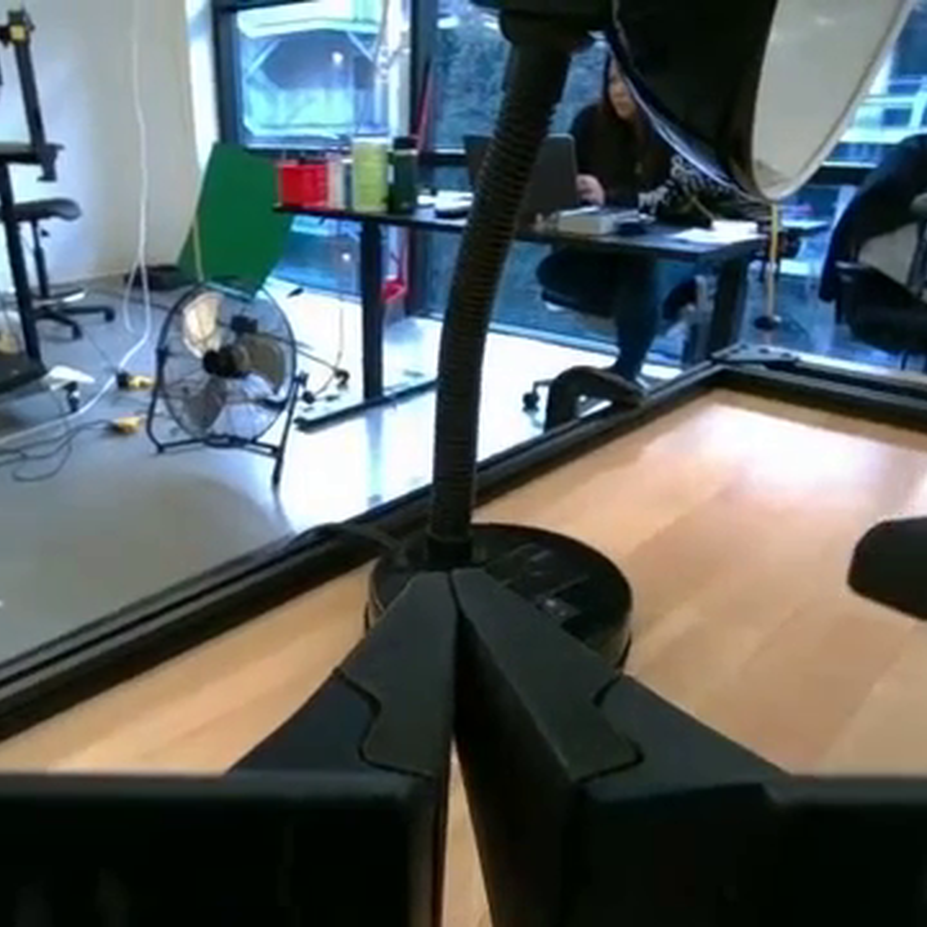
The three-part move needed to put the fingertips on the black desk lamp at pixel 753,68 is 105 mm to the right, 85 mm up and 183 mm forward.
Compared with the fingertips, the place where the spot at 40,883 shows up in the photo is lower.
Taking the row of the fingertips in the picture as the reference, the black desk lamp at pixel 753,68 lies above it.
